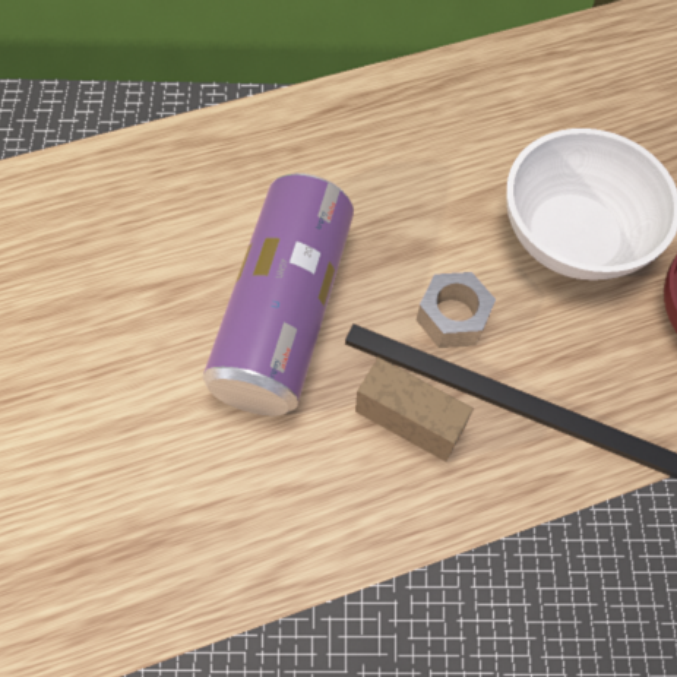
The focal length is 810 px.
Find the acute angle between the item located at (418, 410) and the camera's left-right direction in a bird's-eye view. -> around 30°
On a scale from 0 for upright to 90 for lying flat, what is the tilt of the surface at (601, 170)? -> around 32°
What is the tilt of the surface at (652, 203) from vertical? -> around 25°
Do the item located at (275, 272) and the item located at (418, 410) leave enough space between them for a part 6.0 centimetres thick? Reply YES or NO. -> NO
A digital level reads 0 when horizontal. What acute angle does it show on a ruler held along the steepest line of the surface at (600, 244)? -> around 0°
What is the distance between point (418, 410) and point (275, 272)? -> around 10.6 centimetres
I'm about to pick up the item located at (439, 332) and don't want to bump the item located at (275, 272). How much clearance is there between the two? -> around 5.1 centimetres
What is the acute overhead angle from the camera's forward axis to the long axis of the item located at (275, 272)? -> around 12°
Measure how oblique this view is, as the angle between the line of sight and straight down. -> around 26°
